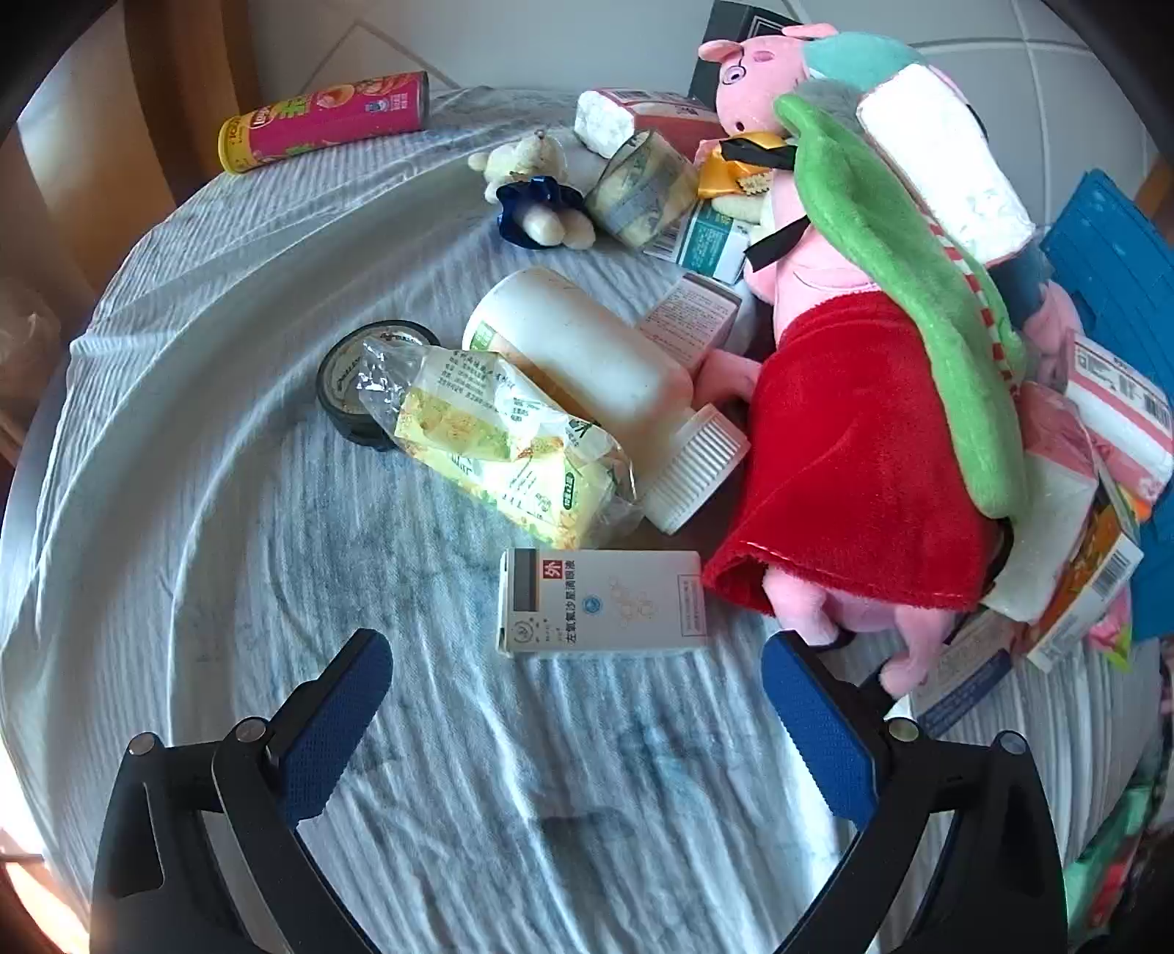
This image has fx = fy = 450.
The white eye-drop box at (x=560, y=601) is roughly 30 mm across.
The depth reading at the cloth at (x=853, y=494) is 96 mm.
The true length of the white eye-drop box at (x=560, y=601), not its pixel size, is 62 mm.
